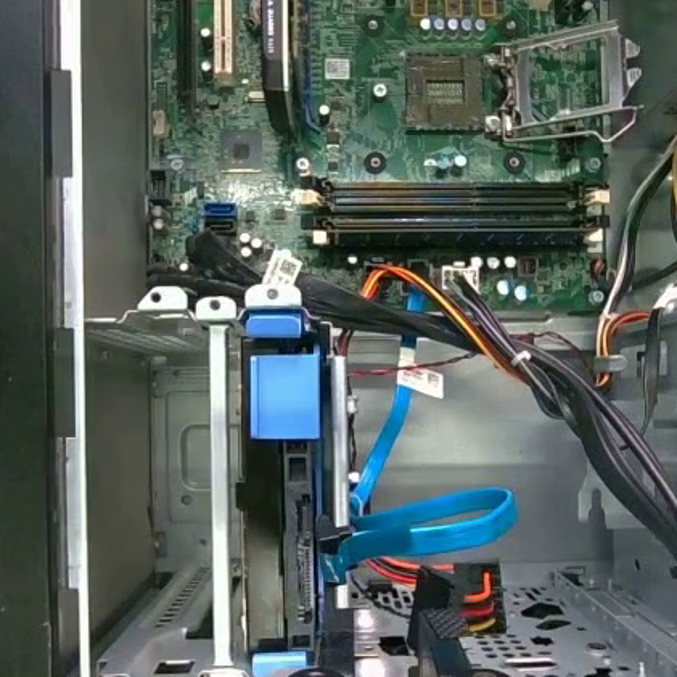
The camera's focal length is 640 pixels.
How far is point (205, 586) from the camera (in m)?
0.295
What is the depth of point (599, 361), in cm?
32.3
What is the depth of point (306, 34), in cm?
33.0
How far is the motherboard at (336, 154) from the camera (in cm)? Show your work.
Physical size ≈ 24.4 cm
Edge pixels: (150, 153), (605, 157)
Size in the image = √((605 - 150)² + (157 - 153)²) = 455 px
Distance from the camera = focal length · physical size / size in the image = 640 · 24.4 / 455 = 34.3 cm
